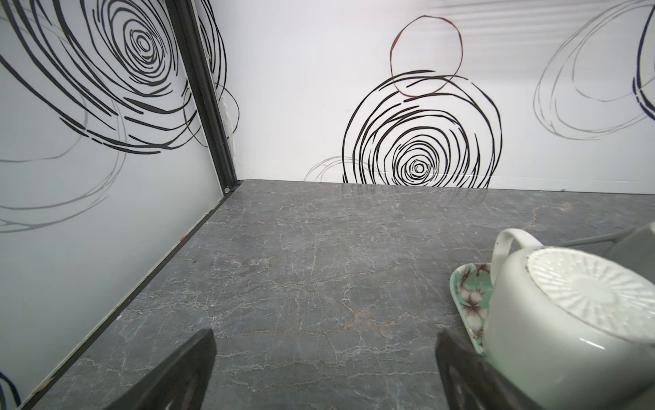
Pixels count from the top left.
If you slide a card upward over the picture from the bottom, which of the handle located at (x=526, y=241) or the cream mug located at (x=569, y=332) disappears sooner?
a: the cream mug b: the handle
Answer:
a
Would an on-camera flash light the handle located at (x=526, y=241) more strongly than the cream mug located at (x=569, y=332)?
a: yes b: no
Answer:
b
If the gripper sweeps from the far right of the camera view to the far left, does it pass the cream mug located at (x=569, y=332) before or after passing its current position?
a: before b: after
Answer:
a
